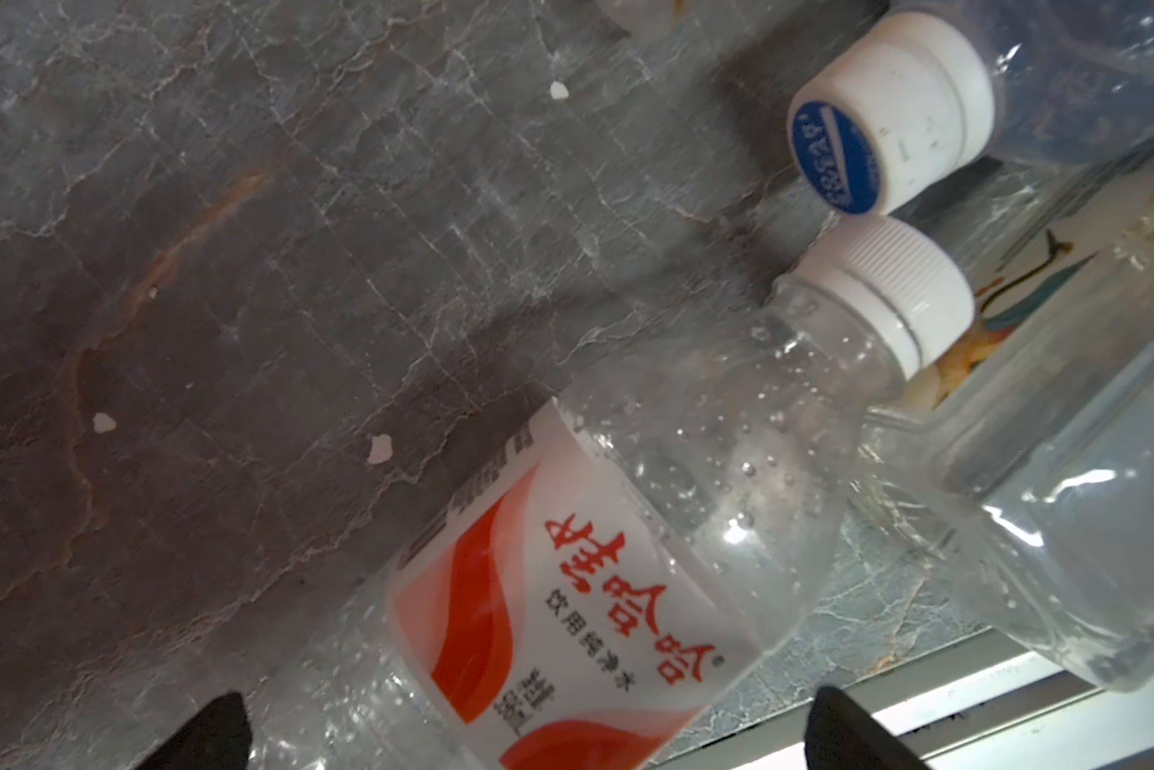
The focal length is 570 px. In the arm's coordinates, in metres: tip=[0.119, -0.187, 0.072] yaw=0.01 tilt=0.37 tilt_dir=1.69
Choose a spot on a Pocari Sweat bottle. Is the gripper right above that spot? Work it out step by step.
Pocari Sweat bottle: pixel (1078, 17)
Where the gripper would land: (523, 711)
Gap right in the picture ≈ 0.095 m
Gap up in the picture ≈ 0.110 m
Picture right, in the arm's axes = (cos(yaw), sin(yaw)) = (cos(0.01), sin(0.01)) = (1.000, 0.010)
Picture up, in the arm's axes = (-sin(yaw), cos(yaw)) = (-0.010, 1.000)
Move = gap right × picture right + gap up × picture up = 0.095 × (1.000, 0.010) + 0.110 × (-0.010, 1.000) = (0.094, 0.111) m
New position = tip + move = (0.119, -0.187) + (0.094, 0.111) = (0.213, -0.076) m
Distance to move = √(0.094² + 0.111²) = 0.145 m
Lined up (within 0.02 m)? 0.145 ≥ 0.02, so no
